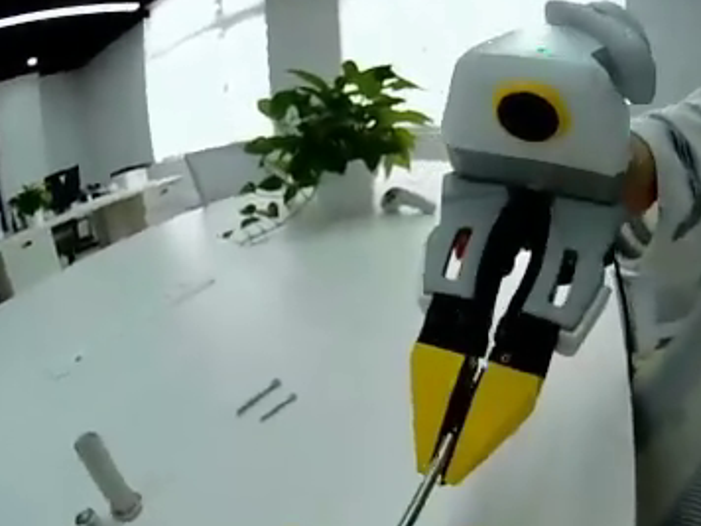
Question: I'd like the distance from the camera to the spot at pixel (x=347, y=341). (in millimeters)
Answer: approximately 419 millimeters

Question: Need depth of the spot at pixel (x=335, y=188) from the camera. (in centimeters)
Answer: approximately 95.8 centimeters

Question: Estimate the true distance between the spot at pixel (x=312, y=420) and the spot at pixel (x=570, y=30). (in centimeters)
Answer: approximately 30.4 centimeters

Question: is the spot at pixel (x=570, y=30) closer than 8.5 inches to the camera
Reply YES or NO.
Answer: YES

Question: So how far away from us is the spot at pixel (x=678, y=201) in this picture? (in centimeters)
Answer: approximately 19.2 centimeters

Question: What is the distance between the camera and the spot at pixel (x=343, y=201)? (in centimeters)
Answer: approximately 96.8 centimeters

